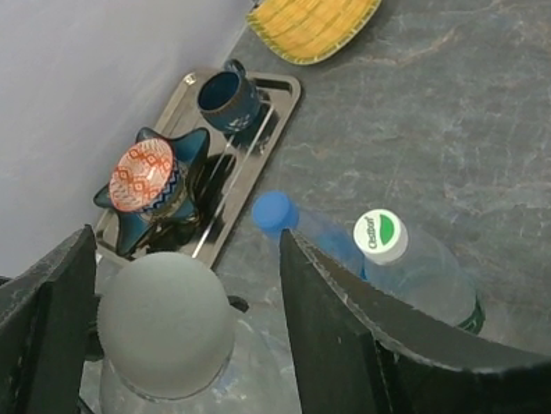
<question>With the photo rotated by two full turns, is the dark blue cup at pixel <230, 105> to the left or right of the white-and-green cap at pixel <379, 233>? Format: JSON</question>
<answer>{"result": "left"}</answer>
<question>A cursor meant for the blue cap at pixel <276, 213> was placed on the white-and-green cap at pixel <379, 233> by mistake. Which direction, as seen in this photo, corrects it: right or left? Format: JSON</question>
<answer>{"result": "left"}</answer>
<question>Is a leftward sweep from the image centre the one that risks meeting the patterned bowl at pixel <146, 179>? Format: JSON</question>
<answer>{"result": "yes"}</answer>
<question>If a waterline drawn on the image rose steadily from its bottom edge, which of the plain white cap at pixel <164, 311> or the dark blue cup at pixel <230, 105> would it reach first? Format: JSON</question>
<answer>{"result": "the plain white cap"}</answer>
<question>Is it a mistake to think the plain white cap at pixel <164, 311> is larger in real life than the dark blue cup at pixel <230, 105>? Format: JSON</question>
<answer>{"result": "yes"}</answer>
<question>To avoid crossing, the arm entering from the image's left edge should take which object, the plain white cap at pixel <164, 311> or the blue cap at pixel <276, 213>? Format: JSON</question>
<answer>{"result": "the plain white cap"}</answer>
